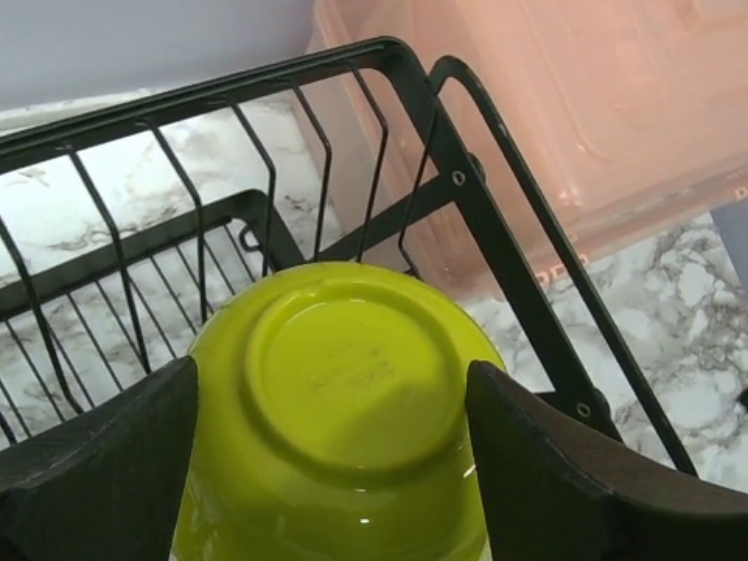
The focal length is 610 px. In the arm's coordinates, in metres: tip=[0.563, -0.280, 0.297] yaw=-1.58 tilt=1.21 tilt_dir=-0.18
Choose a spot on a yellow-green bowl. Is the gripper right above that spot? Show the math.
Yellow-green bowl: at (332, 460)
Going straight down, the gripper lands at: (329, 374)
Offset right in the image ~ -0.003 m
Offset up in the image ~ -0.021 m
Image right, in the arm's axes = (cos(yaw), sin(yaw)) = (cos(-1.58), sin(-1.58)) = (-0.009, -1.000)
Image up, in the arm's axes = (-sin(yaw), cos(yaw)) = (1.000, -0.009)
Move = offset right * image right + offset up * image up = -0.003 * (-0.009, -1.000) + (-0.021) * (1.000, -0.009) = (-0.021, 0.003) m
New position = tip + move = (0.563, -0.280) + (-0.021, 0.003) = (0.542, -0.277) m
Length of the move = sqrt((-0.021)**2 + 0.003**2) = 0.021 m
Lined up (within 0.02 m)? 0.021 >= 0.02, so no
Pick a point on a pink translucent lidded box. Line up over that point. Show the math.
Pink translucent lidded box: at (604, 56)
Going straight down, the gripper lands at: (329, 374)
Offset right in the image ~ 0.167 m
Offset up in the image ~ 0.185 m
Image right, in the arm's axes = (cos(yaw), sin(yaw)) = (cos(-1.58), sin(-1.58)) = (-0.009, -1.000)
Image up, in the arm's axes = (-sin(yaw), cos(yaw)) = (1.000, -0.009)
Move = offset right * image right + offset up * image up = 0.167 * (-0.009, -1.000) + 0.185 * (1.000, -0.009) = (0.183, -0.169) m
New position = tip + move = (0.563, -0.280) + (0.183, -0.169) = (0.746, -0.449) m
Length of the move = sqrt(0.183**2 + (-0.169)**2) = 0.249 m
Already lined up (within 0.02 m)? 0.249 >= 0.02, so no
